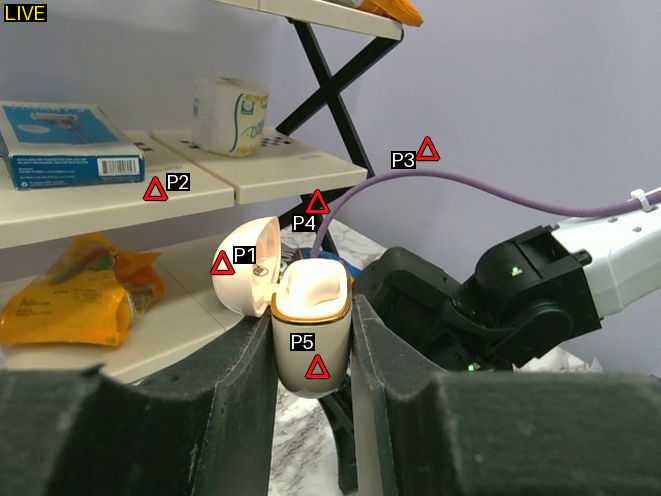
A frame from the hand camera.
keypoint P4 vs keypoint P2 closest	Keypoint P2.
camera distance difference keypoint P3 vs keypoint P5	29 inches.
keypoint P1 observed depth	4 inches.
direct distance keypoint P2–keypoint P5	15 inches.
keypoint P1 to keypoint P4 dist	25 inches.
